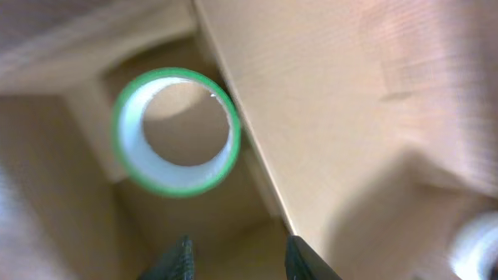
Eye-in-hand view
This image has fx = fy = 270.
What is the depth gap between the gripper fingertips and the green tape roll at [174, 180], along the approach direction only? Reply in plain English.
Roughly 11.8cm.

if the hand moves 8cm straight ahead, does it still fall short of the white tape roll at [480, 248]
yes

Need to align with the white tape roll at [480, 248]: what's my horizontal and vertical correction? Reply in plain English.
24.0cm to the right and 13.1cm down in the end effector's frame.

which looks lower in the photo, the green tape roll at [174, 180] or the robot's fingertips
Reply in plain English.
In the photo, the robot's fingertips appear lower than the green tape roll at [174, 180].

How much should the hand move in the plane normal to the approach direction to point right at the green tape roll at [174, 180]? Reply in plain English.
The in-plane displacement from the gripper axis to the green tape roll at [174, 180] amounts to 5.4cm to the left and 4.3cm down.

